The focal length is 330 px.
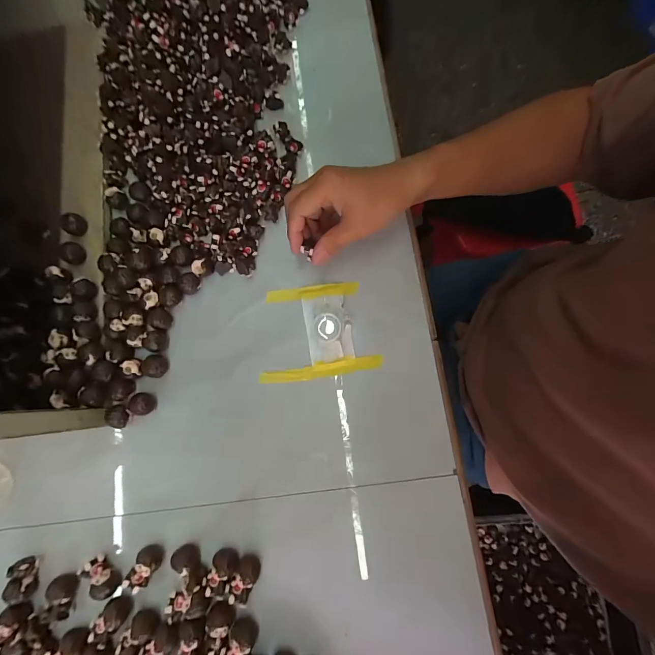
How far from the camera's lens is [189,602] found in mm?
320

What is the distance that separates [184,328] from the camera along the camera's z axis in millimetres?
390

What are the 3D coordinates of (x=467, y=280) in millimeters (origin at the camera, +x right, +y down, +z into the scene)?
(205, -69, 489)

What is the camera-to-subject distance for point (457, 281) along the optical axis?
491 mm

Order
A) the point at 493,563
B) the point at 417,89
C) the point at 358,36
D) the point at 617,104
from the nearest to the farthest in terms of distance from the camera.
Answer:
the point at 617,104 < the point at 358,36 < the point at 493,563 < the point at 417,89

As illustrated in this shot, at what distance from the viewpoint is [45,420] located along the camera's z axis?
30.0 cm

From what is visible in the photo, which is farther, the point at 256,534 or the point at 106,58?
the point at 106,58

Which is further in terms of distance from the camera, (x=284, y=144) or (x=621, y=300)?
(x=284, y=144)

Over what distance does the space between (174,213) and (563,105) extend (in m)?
0.444

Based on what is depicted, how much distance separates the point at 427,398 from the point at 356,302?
135mm

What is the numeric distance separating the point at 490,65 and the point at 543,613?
1799mm

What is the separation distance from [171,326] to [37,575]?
0.955 ft

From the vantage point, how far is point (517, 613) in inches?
31.97

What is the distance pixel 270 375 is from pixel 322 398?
0.064 m

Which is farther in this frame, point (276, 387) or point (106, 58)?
point (106, 58)

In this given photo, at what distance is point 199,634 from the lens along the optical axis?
1.030 feet

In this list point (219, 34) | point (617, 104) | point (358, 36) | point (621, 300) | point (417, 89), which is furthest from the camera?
point (417, 89)

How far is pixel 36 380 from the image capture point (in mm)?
366

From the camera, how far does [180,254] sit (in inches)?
15.66

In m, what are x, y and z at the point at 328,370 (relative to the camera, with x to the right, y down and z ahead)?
(0.001, 0.048, 0.373)

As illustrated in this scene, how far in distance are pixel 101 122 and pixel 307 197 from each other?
0.324m

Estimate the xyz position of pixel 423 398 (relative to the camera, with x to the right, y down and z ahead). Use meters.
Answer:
(0.108, 0.079, 0.372)

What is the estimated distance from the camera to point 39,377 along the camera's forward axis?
366mm
